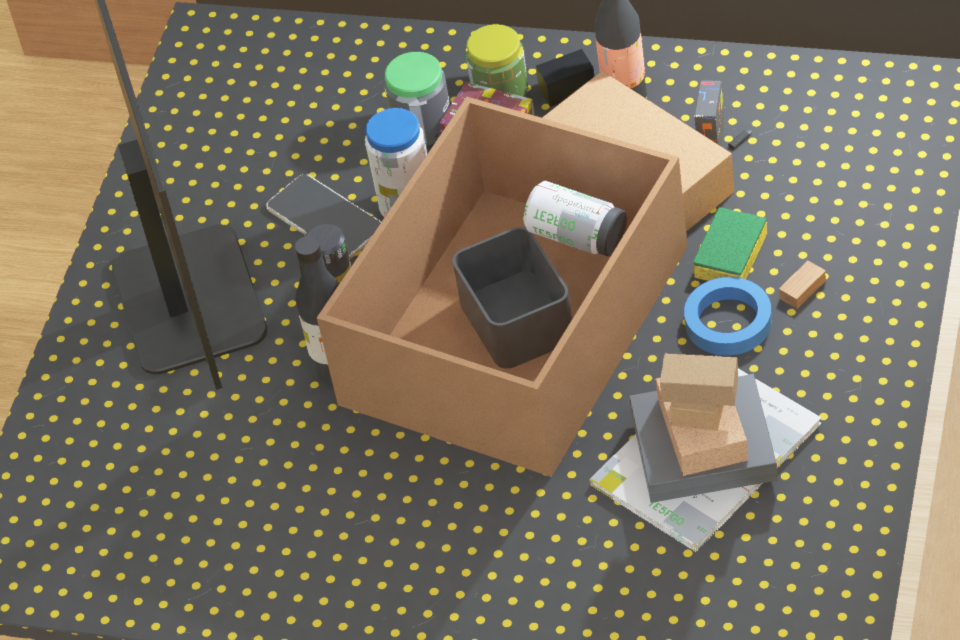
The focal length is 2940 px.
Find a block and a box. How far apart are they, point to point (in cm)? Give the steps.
Block: pixel (563, 76), depth ≈ 395.9 cm
Box: pixel (710, 111), depth ≈ 382.6 cm
Gap in the image plane ≈ 19.6 cm
Depth gap = 395.9 - 382.6 = 13.3 cm
Straight-line distance = sqrt(gap in the image plane^2 + depth gap^2) = sqrt(19.6^2 + 13.3^2) = 23.7 cm
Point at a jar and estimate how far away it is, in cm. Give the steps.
Position in the image: (574, 219)
Edges: (527, 203), (622, 235)
Span in pixels = sqrt((622 - 527)^2 + (235 - 203)^2) = 100 px
Actual span ≈ 12.5 cm
Depth = focal length * actual span / span in pixels = 2940 * 12.5 / 100 = 367.5 cm
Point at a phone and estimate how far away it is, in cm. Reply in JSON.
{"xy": [321, 208], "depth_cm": 390.2}
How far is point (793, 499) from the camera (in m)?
3.51
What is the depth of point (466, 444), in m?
3.62
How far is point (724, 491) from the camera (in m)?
3.52
